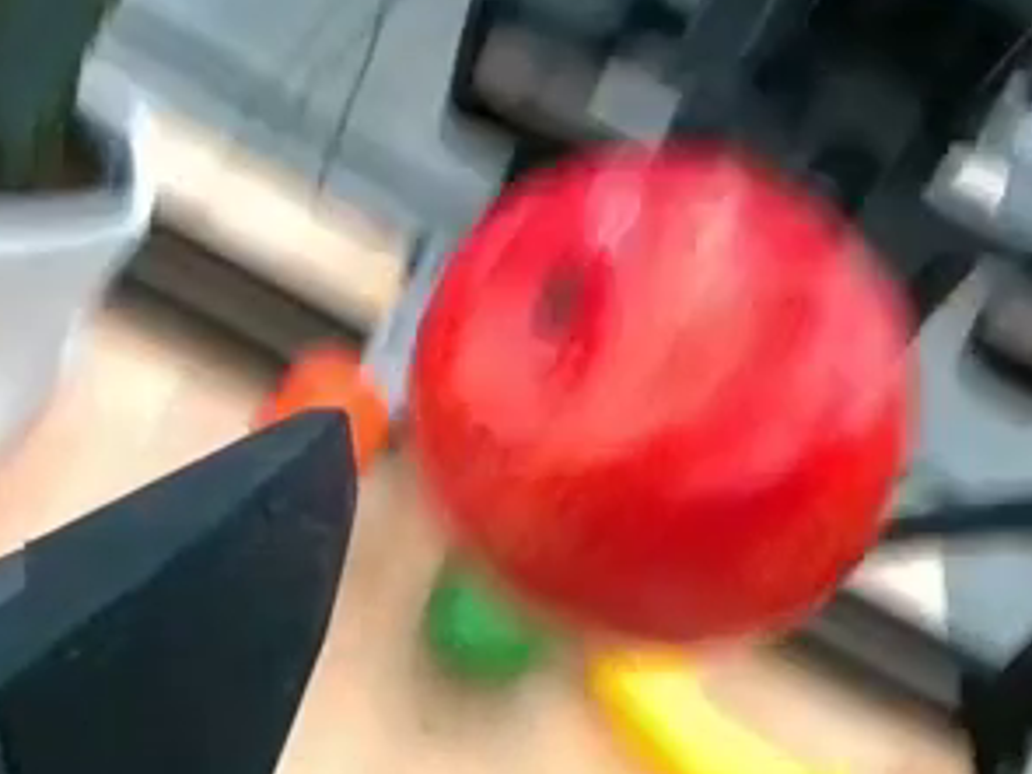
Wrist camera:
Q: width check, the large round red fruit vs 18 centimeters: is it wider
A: no
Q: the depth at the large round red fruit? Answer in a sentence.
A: It's 15.5 centimeters away.
